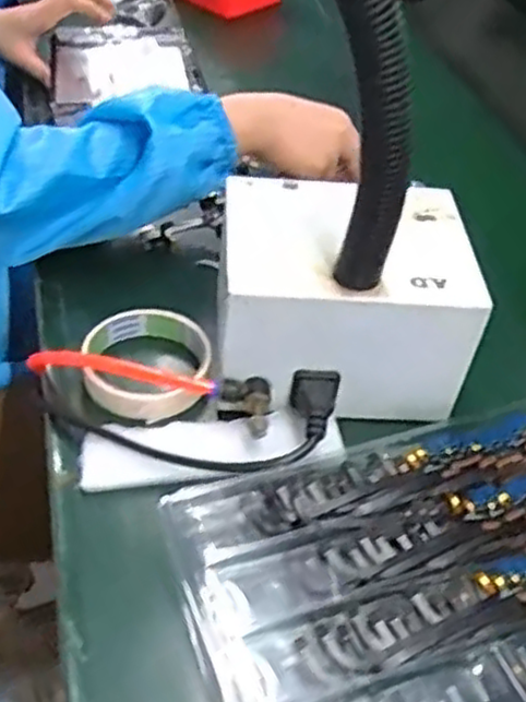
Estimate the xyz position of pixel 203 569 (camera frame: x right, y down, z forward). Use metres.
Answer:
(-0.032, 0.118, 0.421)

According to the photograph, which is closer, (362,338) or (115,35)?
(362,338)

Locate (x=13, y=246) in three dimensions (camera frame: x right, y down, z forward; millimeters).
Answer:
(-189, -79, 586)

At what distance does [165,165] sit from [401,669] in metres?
0.36

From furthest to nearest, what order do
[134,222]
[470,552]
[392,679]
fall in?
[134,222]
[470,552]
[392,679]

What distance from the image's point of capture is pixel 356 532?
43.0 centimetres

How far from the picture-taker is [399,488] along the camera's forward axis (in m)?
0.45

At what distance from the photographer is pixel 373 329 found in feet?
1.53

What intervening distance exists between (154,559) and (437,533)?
0.16 m

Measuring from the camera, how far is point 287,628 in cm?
39.9

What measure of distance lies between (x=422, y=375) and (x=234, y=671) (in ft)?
0.70

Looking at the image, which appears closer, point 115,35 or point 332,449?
point 332,449

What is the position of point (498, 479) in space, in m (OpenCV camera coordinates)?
(0.138, 0.076, 0.468)

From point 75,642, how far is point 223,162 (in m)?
0.37

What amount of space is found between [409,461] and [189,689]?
183mm

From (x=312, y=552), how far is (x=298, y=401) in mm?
101

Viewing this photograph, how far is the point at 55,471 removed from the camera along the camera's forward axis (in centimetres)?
46.9

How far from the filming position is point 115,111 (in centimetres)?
58.0

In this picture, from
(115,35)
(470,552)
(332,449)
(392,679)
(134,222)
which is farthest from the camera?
(115,35)

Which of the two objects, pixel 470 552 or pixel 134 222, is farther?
pixel 134 222

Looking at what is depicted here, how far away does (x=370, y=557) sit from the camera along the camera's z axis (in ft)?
1.38

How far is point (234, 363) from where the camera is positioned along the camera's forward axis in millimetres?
484

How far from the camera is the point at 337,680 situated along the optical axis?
1.232 ft
